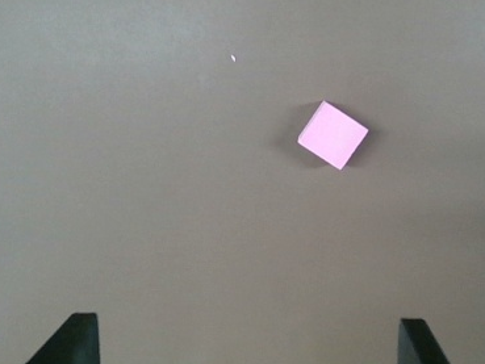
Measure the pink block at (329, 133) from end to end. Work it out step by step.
Physical size ≈ 6.3 cm
Edge pixels: (310, 120), (354, 150)
Size in the image = √((354 - 310)² + (150 - 120)²) = 53 px
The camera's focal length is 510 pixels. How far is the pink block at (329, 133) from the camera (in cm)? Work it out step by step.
Distance = focal length · physical size / size in the image = 510 · 6.3 / 53 = 60.6 cm
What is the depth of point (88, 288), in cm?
71.9
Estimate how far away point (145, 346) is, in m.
0.728
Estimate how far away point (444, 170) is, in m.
0.672
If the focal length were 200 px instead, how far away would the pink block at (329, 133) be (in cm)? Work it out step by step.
Distance = focal length · physical size / size in the image = 200 · 6.3 / 53 = 23.8 cm
